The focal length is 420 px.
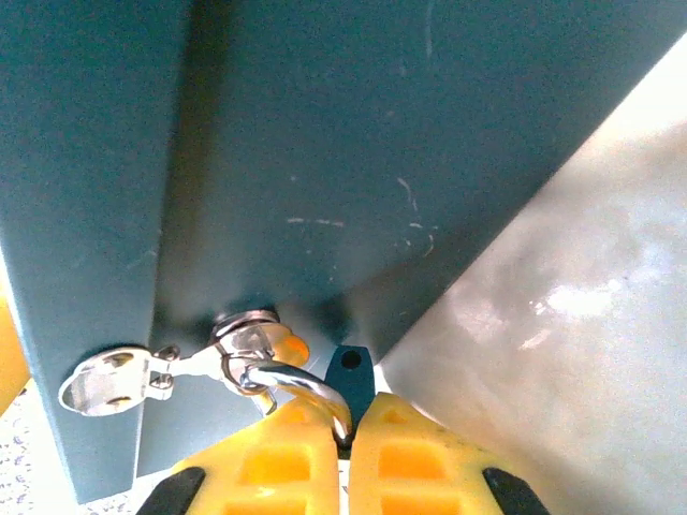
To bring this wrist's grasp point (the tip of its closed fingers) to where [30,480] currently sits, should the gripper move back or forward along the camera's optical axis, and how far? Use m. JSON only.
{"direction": "forward", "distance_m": 0.547}

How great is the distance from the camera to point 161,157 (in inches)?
1.88

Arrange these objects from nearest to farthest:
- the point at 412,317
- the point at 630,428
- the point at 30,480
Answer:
1. the point at 630,428
2. the point at 412,317
3. the point at 30,480

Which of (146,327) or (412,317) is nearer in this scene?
(146,327)

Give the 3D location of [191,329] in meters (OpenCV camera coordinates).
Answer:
(-0.028, 0.012, 0.077)

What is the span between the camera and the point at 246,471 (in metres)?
0.07

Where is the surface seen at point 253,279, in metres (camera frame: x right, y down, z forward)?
(-0.015, 0.003, 0.071)

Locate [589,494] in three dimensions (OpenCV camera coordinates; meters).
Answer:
(0.040, 0.037, 0.067)

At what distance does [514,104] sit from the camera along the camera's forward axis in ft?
0.19

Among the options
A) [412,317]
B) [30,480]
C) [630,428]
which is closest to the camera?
[630,428]

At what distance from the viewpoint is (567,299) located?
70 mm

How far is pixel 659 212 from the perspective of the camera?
0.189ft

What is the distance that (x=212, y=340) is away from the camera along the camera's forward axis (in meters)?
0.08

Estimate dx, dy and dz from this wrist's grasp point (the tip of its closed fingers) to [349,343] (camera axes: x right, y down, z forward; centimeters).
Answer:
(0.1, -1.5, 1.0)

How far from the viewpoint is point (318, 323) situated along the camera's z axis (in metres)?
0.09

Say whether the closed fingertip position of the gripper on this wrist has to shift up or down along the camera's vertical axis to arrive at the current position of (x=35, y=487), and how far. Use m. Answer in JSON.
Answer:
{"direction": "down", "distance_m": 0.312}

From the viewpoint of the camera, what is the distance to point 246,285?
0.07 m

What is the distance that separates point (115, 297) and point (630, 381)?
0.08m

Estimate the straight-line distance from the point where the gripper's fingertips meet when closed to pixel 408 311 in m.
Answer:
0.03

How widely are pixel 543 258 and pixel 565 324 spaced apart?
0.46 inches

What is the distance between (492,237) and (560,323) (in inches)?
0.82

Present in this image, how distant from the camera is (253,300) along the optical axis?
0.250 feet

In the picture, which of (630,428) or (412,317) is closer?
(630,428)

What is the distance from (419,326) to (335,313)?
1.01 inches

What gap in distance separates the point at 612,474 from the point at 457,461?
0.02 meters
